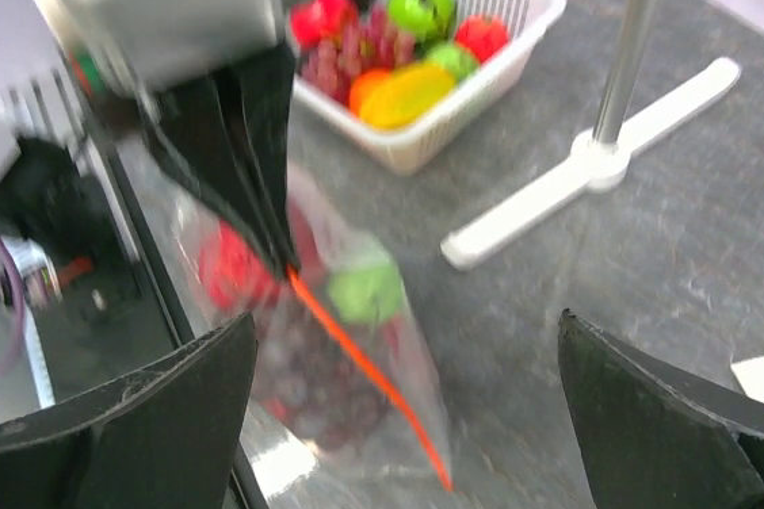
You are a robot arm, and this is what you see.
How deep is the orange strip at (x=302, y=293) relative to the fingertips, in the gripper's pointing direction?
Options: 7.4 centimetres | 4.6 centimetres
7.4 centimetres
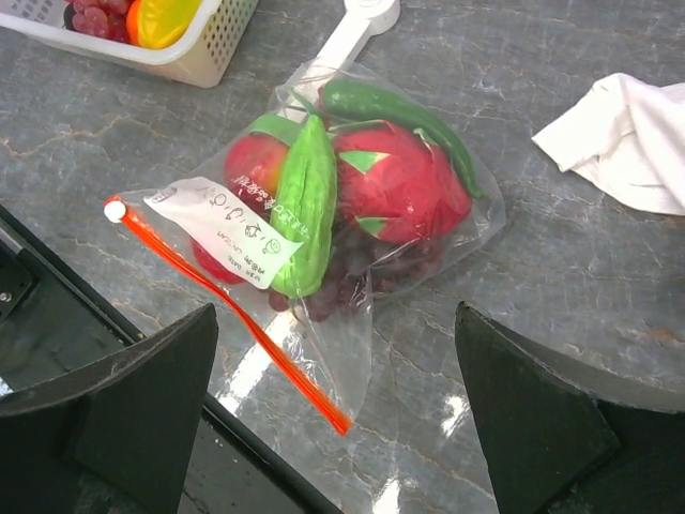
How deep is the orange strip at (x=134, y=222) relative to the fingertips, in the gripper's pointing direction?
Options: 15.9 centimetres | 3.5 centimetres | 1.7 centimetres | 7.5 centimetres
15.9 centimetres
